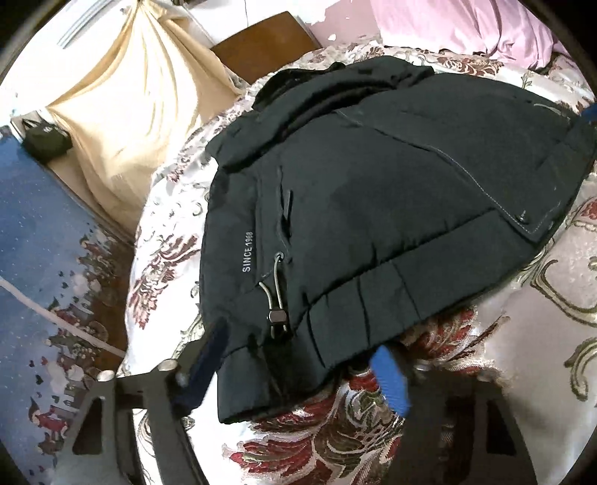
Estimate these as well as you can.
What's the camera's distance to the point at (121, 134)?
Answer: The camera is 0.912 m from the point at (121, 134).
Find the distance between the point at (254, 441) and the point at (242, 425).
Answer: Just about 0.017 m.
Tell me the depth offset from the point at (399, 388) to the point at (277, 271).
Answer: Around 0.087 m deeper.
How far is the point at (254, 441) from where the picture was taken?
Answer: 0.099 m.
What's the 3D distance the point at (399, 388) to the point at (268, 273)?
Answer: About 0.114 m.
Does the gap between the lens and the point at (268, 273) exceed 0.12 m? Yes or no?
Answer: yes
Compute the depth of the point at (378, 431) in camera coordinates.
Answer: That's 0.079 m.
